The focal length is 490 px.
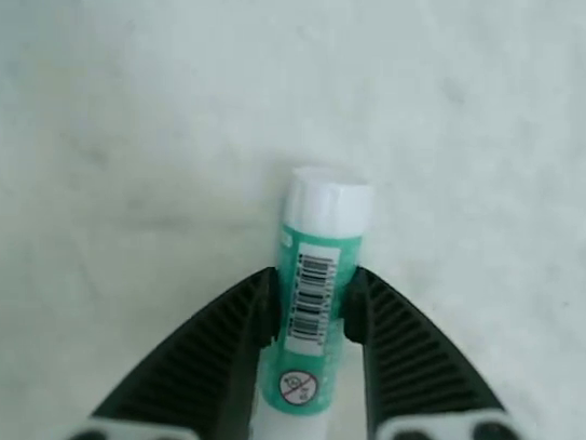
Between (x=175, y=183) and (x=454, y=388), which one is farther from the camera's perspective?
(x=175, y=183)

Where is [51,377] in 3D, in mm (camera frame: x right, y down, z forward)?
(-83, 54, 173)

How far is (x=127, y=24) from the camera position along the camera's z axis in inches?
5.53

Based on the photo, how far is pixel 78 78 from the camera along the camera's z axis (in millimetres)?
148

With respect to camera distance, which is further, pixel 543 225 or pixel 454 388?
pixel 543 225

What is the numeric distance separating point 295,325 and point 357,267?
0.90 inches

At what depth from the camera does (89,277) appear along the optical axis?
0.536ft

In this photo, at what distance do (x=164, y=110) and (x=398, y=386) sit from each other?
102mm

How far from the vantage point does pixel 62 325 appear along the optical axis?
168 mm

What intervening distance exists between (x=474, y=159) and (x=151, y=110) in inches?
3.76

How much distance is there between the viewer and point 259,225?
0.15 meters

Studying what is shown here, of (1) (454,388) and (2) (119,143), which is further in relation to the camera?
(2) (119,143)

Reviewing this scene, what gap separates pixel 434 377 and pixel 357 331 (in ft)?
0.10

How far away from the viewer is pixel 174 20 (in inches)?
5.46

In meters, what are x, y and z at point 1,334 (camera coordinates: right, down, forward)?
(-0.098, 0.039, 0.172)

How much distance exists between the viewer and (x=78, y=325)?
0.17m

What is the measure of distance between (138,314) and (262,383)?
5.1 cm

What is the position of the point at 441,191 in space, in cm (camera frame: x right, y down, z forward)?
(4.4, -0.8, 14.1)

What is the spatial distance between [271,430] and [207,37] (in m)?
0.11

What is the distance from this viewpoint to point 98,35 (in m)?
0.14

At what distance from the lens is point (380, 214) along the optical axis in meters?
0.14
